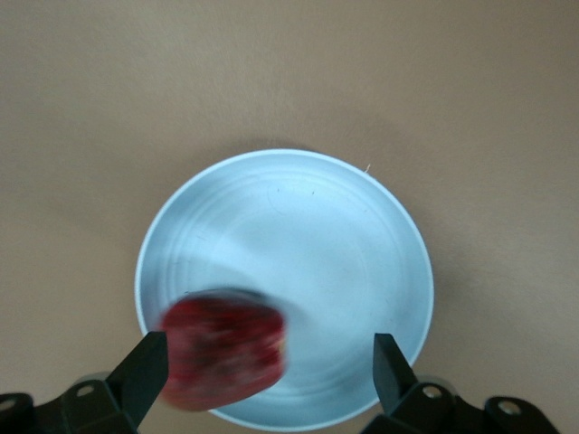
<question>I'm aiming for the small dark red apple: left or right from here? Reply in plain English.</question>
<answer>Should be left.</answer>
<question>I'm aiming for the plate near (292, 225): left or right from here? Reply in plain English.</question>
<answer>Should be right.</answer>
<question>How much further along its pointing direction must the tool tip go to reach the level of the small dark red apple? Round it. Reply in plain English.</question>
<answer>I'd say 4 cm.</answer>
<question>What is the remaining forward travel for the fingers to reach the plate? Round it. Reply in plain English.</question>
<answer>Close to 9 cm.</answer>
